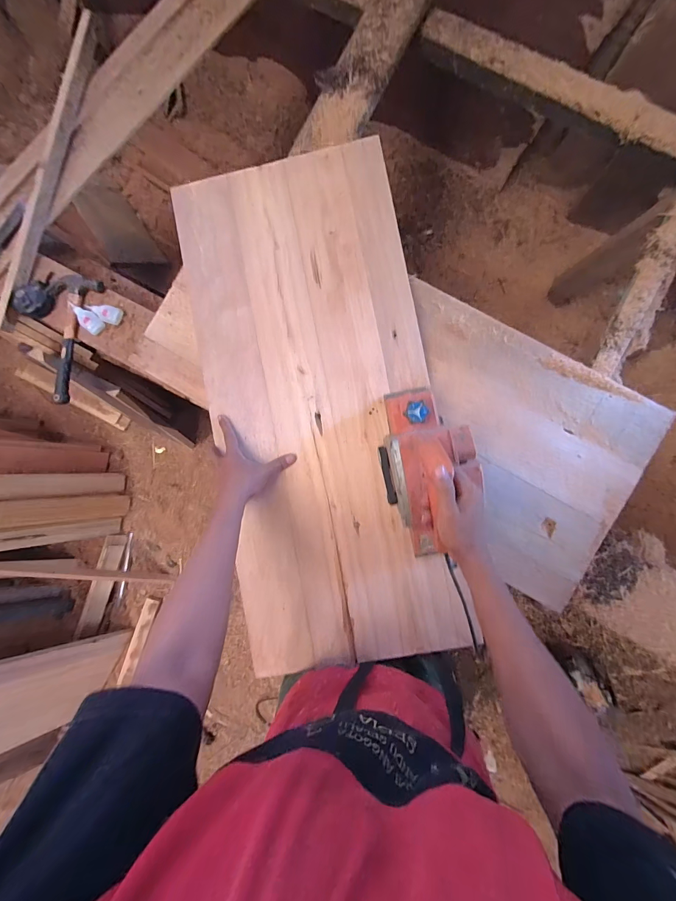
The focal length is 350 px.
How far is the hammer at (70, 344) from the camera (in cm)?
72.7
